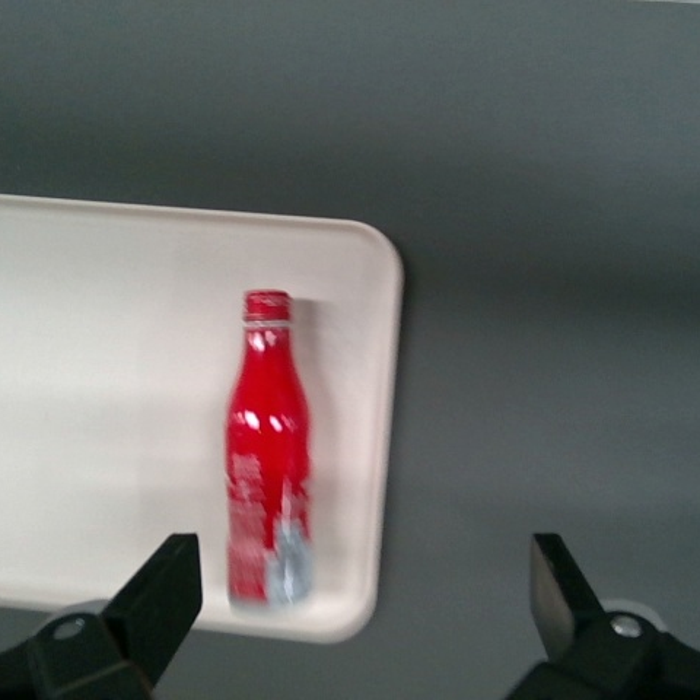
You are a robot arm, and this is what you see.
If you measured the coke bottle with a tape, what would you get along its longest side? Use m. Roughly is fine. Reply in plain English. Based on the photo, the length of the coke bottle is estimated at 0.19 m.
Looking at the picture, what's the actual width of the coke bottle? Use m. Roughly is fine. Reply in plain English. A grasp on the coke bottle requires a jaw opening of about 0.05 m.
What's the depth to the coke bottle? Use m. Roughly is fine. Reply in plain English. The z-distance from the camera to the coke bottle is 0.33 m.
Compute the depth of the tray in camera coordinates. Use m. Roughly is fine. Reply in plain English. Along the camera's viewing axis, the tray is 0.38 m out.
